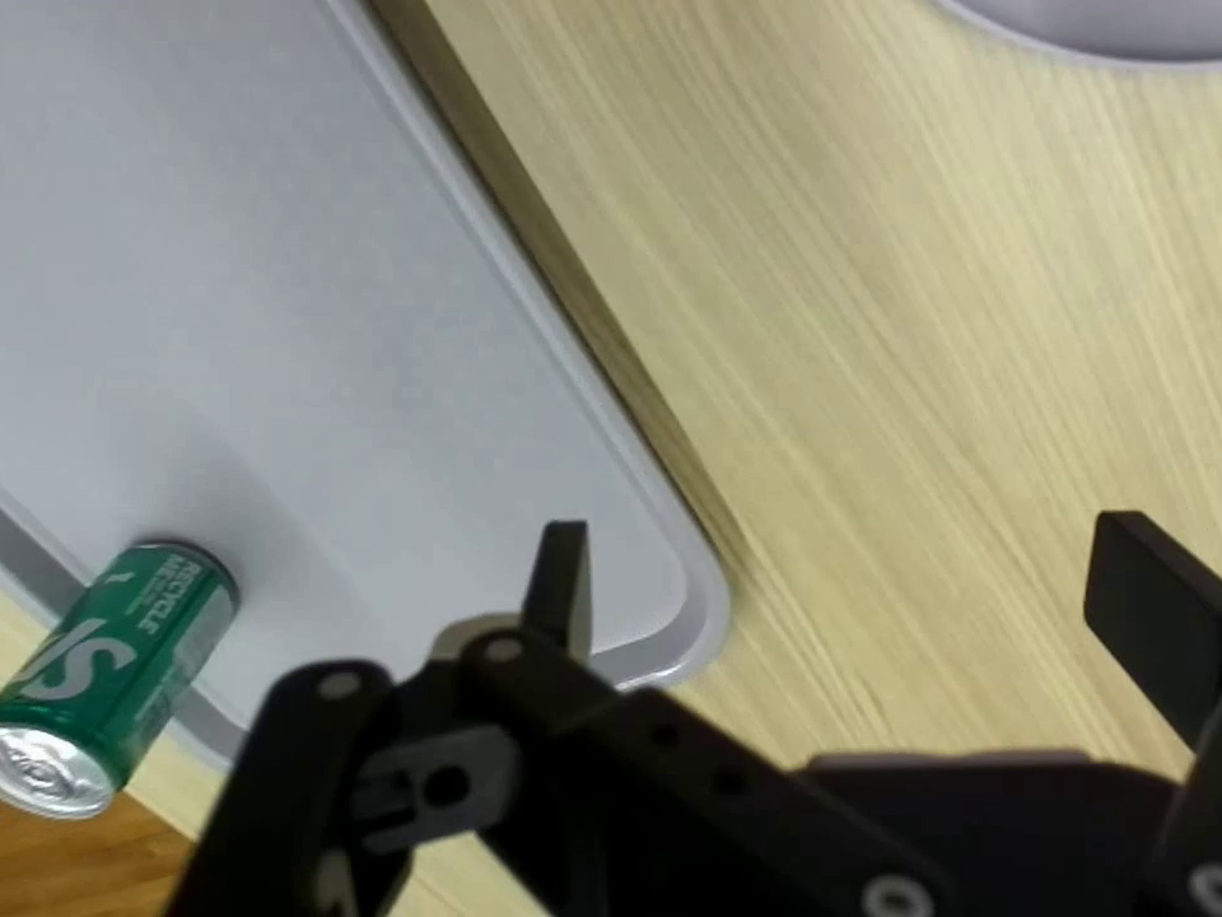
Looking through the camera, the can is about 35.2 cm away.
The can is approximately 5.6 cm in width.
